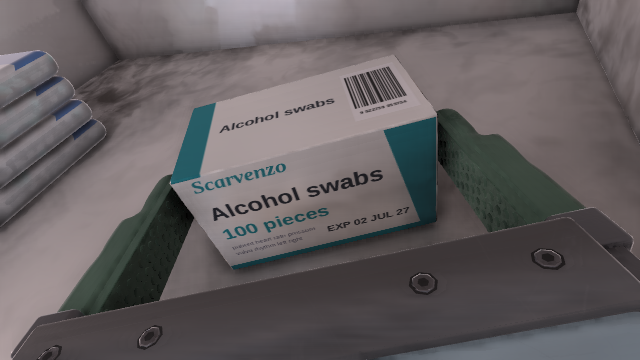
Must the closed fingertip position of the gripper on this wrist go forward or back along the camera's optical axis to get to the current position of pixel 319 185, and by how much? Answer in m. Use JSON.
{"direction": "back", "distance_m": 0.019}

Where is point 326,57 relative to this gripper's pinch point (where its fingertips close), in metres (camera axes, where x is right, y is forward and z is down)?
(0.012, 0.165, -0.107)

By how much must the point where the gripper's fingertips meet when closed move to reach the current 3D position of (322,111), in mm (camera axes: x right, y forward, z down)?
(7, -17, -19)

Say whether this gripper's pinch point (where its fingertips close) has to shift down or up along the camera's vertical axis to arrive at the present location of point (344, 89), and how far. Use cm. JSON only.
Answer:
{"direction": "up", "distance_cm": 3.0}

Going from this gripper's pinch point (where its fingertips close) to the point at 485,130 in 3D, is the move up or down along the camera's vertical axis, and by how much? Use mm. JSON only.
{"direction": "up", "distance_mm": 20}

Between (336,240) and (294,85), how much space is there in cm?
7.4

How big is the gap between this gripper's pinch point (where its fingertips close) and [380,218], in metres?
0.041

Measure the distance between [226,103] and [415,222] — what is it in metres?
0.104

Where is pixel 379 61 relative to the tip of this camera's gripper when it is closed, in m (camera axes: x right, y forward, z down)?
(0.033, 0.003, -0.046)

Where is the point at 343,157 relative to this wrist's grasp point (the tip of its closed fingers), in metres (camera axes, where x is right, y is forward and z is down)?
(0.015, -0.027, 0.000)

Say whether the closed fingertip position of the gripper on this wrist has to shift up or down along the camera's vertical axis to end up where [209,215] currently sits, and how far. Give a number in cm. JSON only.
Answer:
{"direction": "down", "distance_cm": 2.2}

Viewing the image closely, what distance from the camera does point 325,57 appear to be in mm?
318

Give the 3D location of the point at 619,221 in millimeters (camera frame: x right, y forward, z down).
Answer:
(122, 138, 17)

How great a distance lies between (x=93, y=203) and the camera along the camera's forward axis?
0.231 metres

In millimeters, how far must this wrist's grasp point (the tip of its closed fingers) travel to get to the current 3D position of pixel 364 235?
43

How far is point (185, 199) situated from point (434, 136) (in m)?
0.096

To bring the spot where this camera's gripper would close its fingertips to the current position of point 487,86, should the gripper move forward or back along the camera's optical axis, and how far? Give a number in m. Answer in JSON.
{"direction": "forward", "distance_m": 0.074}

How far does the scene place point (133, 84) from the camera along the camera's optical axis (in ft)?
1.257

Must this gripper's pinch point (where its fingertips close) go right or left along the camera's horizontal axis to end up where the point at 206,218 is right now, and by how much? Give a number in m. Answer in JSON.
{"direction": "left", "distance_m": 0.040}

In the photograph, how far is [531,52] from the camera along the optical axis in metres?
0.244
